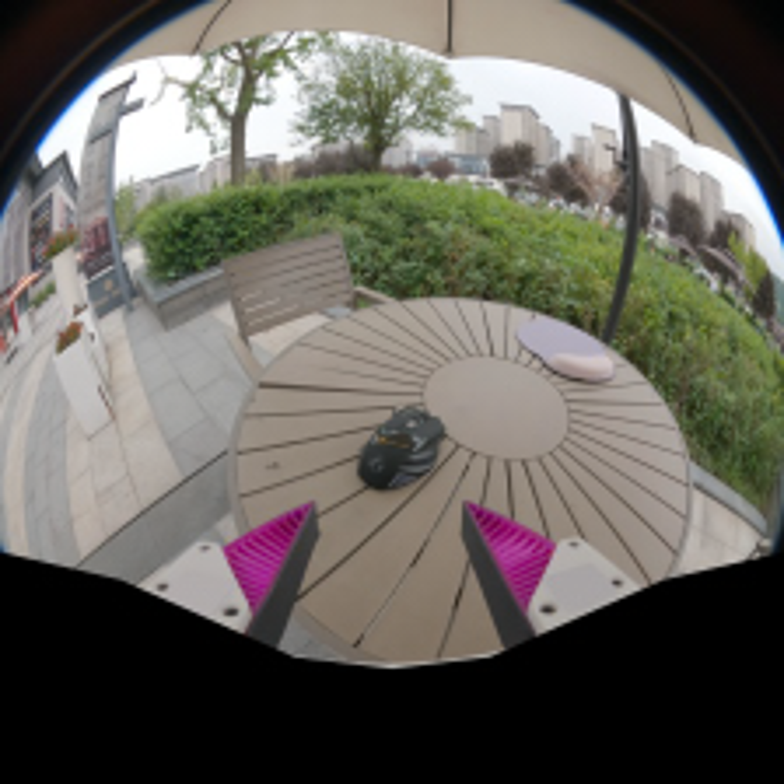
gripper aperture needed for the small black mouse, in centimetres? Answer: ~7.0 centimeters
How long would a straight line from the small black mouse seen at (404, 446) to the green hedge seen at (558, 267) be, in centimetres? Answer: ~171.4 centimeters
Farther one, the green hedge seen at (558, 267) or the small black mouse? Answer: the green hedge
